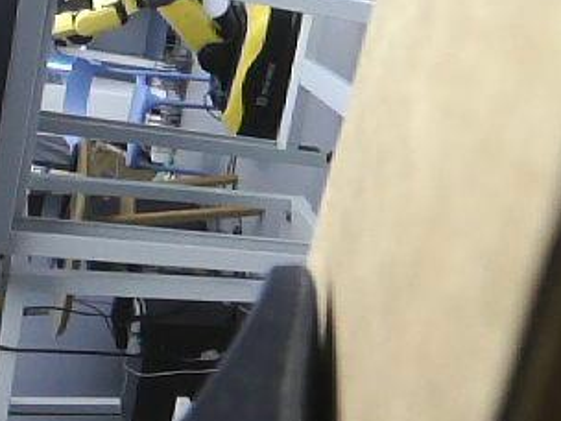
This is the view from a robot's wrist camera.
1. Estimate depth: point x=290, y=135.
It's about 312.5 centimeters away.
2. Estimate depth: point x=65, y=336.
It's about 302.7 centimeters away.
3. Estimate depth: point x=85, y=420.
It's about 263.4 centimeters away.
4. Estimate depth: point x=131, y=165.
It's about 389.0 centimeters away.
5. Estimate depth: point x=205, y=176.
It's about 371.0 centimeters away.
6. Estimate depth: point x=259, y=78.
It's about 341.7 centimeters away.
